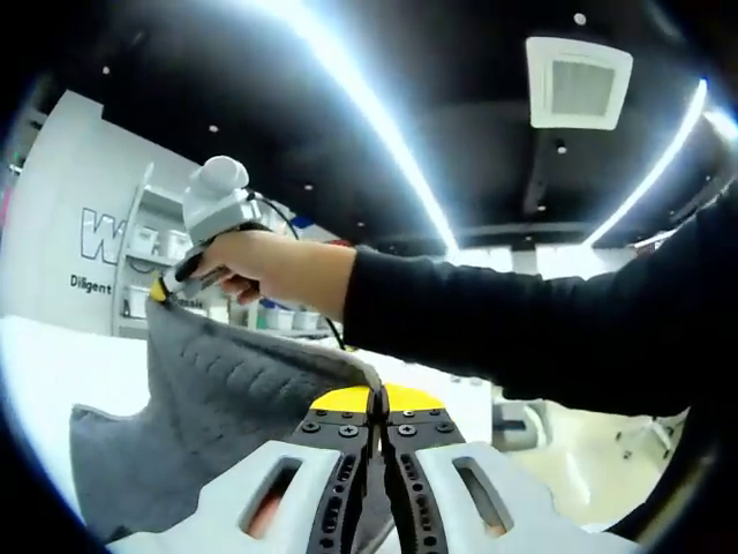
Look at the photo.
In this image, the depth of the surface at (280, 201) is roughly 3.69 metres.
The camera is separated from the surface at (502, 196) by 3.22 metres.
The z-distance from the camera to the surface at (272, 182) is 3.10 metres.
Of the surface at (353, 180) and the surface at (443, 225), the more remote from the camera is the surface at (443, 225).
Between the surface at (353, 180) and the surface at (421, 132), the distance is 1.27 metres.
